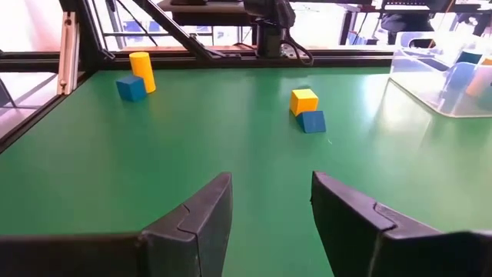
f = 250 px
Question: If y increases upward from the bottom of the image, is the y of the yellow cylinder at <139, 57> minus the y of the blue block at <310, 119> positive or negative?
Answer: positive

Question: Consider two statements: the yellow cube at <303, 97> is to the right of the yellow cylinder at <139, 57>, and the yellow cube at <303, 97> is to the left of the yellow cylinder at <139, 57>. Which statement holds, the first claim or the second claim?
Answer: the first claim

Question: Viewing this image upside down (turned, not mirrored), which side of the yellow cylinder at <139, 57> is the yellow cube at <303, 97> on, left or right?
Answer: left

